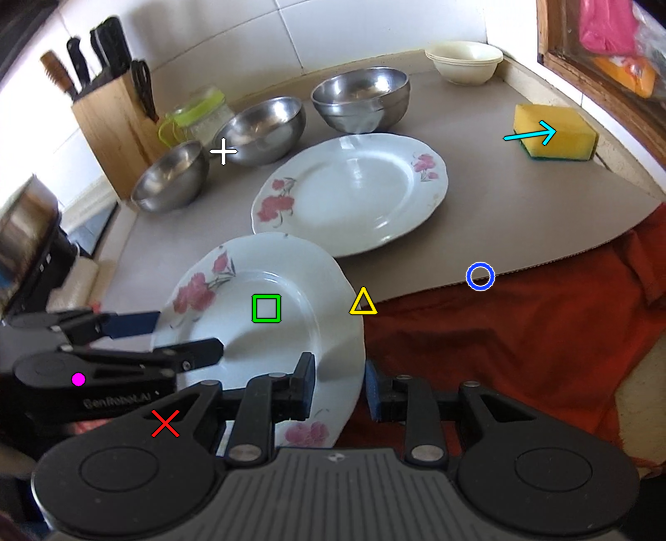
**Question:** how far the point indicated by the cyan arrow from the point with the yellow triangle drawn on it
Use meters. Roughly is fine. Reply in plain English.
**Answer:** It's about 0.25 m.

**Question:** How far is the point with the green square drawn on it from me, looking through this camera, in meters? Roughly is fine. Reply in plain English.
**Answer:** The camera is 0.18 m from the point with the green square drawn on it.

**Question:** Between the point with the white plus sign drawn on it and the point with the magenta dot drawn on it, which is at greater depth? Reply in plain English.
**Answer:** It would be the point with the white plus sign drawn on it.

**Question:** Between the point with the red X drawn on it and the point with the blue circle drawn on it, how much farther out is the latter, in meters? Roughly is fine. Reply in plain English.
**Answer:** Roughly 0.13 m farther from the camera.

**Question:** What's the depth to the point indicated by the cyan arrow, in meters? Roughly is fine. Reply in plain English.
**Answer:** The depth is 0.21 m.

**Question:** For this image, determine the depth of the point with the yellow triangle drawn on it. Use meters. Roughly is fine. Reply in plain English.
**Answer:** About 0.21 m from the camera.

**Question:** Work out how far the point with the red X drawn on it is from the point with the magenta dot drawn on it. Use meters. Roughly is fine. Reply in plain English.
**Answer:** Just about 0.08 m.

